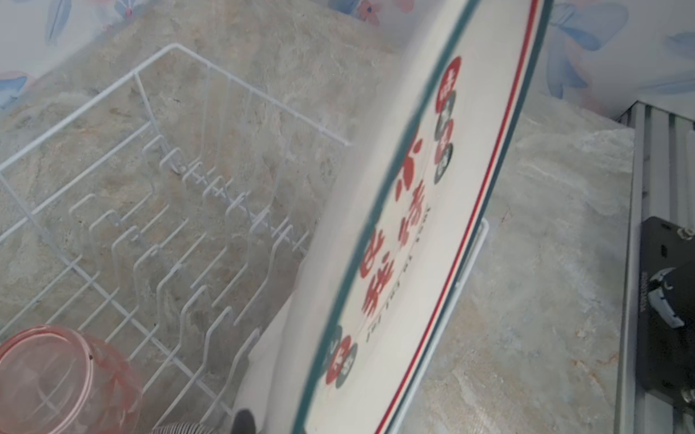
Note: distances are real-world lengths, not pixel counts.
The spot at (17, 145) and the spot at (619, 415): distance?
Best guess: 0.661 meters.

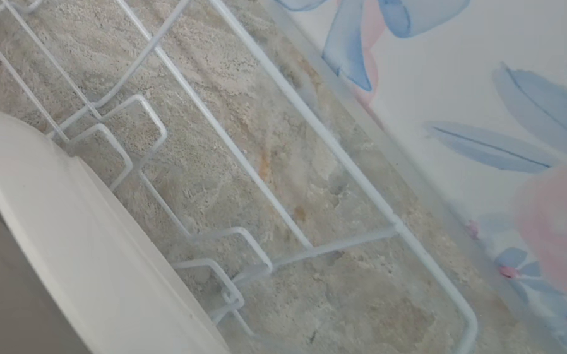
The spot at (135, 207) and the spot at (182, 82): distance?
Best guess: 0.097 meters.

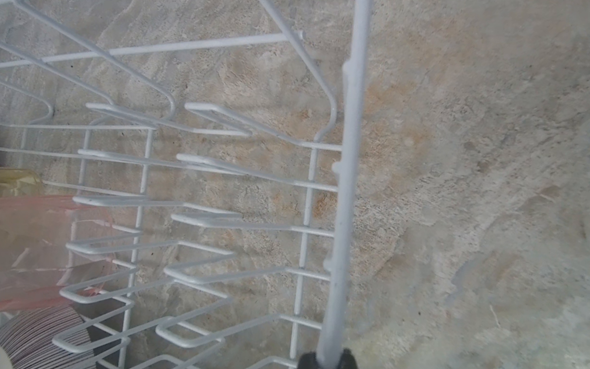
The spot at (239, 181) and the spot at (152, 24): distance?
Best guess: 0.174 meters.

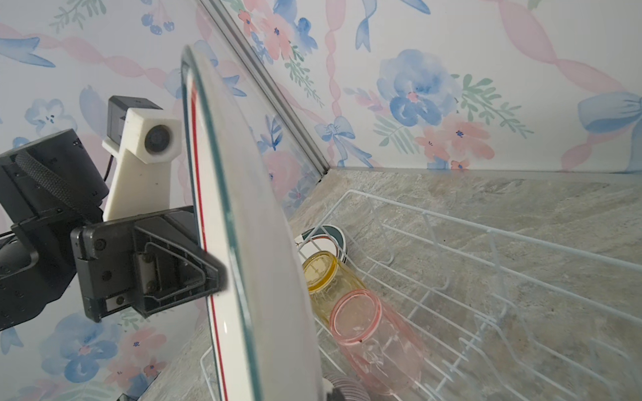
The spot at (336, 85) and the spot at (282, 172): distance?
Best guess: 0.295 meters.

